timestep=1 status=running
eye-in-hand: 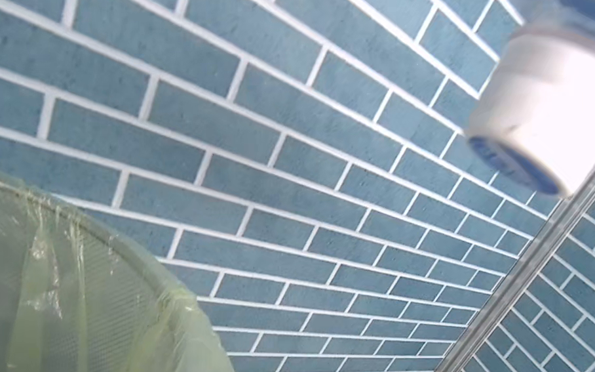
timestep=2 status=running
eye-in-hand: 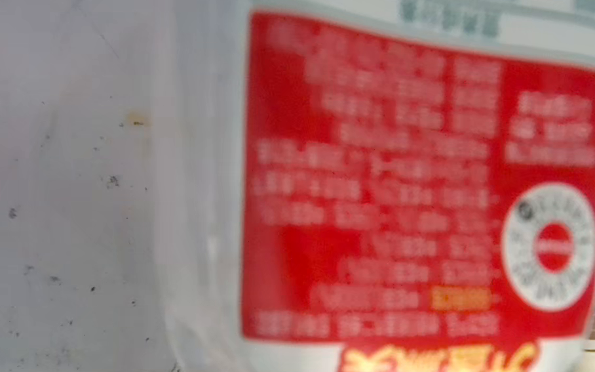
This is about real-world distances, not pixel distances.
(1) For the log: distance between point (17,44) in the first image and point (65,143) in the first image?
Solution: ~69mm
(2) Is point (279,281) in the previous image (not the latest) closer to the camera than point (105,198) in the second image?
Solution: no
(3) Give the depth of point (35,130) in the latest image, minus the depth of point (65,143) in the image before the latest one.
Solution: -194mm
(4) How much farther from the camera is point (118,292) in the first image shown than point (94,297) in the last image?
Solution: 136mm
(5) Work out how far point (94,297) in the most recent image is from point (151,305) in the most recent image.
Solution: ~21mm
